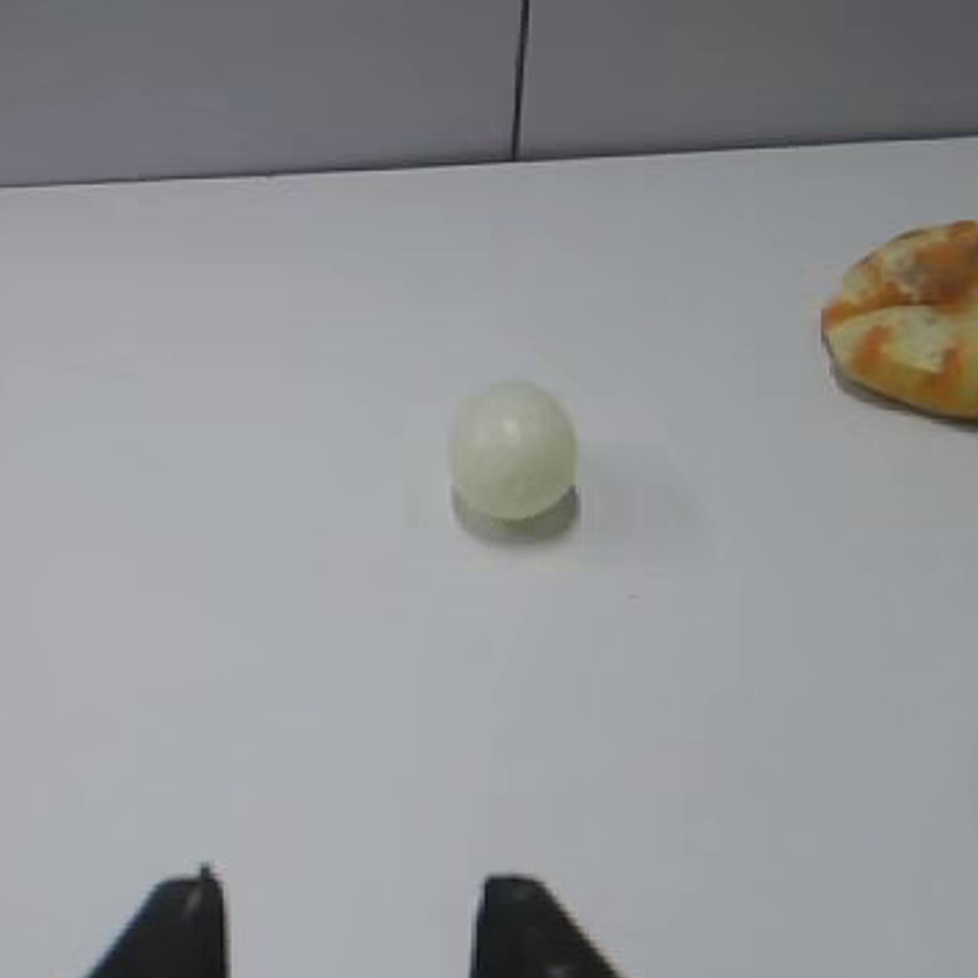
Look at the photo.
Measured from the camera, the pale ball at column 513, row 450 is 44.8 centimetres away.
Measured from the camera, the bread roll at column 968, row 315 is 48.3 centimetres away.
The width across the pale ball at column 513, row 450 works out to 4.2 centimetres.
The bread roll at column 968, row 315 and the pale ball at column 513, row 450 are 17.6 centimetres apart.
